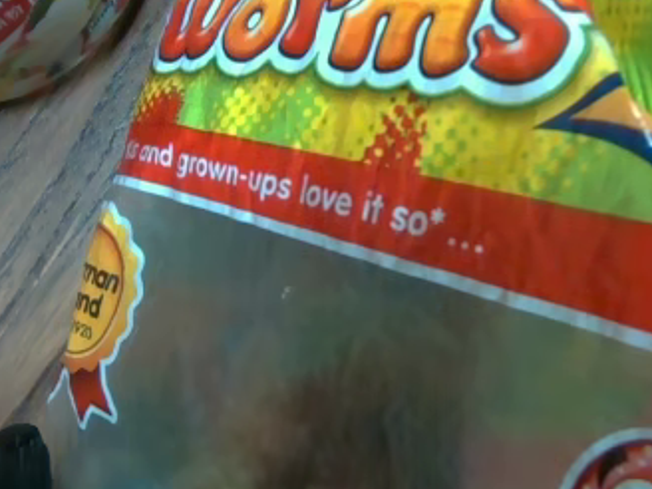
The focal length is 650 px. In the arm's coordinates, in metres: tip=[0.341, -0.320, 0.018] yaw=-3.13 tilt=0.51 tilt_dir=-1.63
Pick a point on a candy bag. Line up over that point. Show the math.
Candy bag: pixel (454, 364)
Spot straight below the gripper: (359, 462)
Gap right in the picture ≈ 0.008 m
Gap up in the picture ≈ 0.020 m
Picture right, in the arm's axes = (cos(yaw), sin(yaw)) = (cos(-3.13), sin(-3.13)) = (-1.000, -0.012)
Picture up, in the arm's axes = (-sin(yaw), cos(yaw)) = (0.012, -1.000)
Move = gap right × picture right + gap up × picture up = 0.008 × (-1.000, -0.012) + 0.020 × (0.012, -1.000) = (-0.008, -0.020) m
Goal = tip + move = (0.341, -0.320) + (-0.008, -0.020) = (0.333, -0.340) m
Length of the move = √((-0.008)² + (-0.020)²) = 0.022 m
Lined up before the move (within 0.02 m)? 0.022 ≥ 0.02, so no
